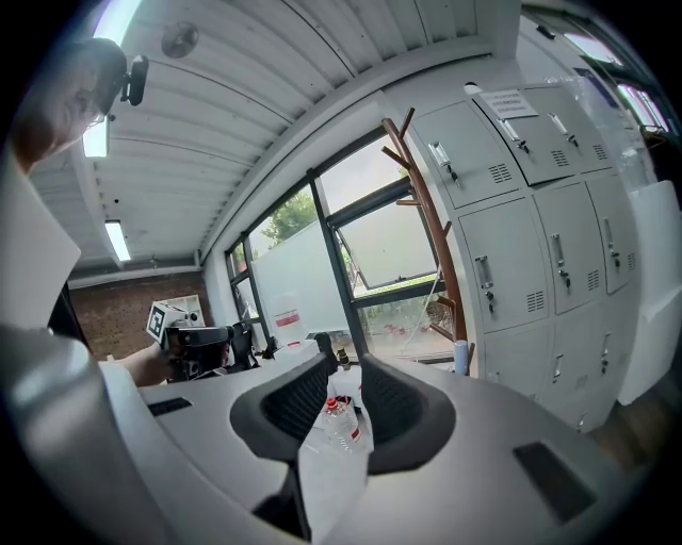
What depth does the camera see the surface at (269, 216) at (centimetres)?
222.0 cm.

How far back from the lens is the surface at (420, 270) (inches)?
56.6 in.

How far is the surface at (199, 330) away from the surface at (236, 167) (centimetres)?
224.1 cm.

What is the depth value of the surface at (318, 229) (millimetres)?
1726 mm.

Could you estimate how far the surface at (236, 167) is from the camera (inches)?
61.3 in.

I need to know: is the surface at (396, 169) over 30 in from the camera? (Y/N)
Y.

